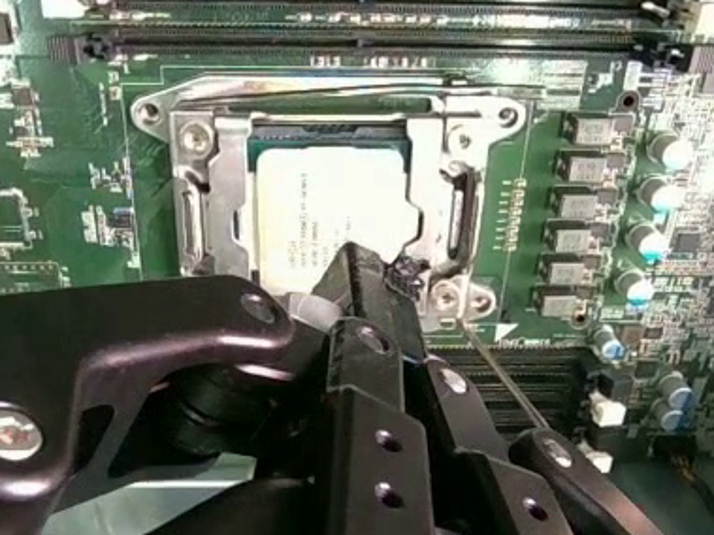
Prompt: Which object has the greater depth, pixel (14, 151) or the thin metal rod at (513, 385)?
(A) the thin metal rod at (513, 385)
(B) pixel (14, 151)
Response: A

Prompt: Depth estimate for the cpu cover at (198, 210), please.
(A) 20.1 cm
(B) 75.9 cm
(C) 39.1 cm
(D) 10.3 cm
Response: A

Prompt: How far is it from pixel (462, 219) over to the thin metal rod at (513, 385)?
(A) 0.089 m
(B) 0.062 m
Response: B

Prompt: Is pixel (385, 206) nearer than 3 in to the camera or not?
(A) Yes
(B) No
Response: B

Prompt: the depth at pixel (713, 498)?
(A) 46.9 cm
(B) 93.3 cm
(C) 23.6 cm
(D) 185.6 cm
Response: C

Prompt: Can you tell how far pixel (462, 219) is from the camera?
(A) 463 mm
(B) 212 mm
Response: B

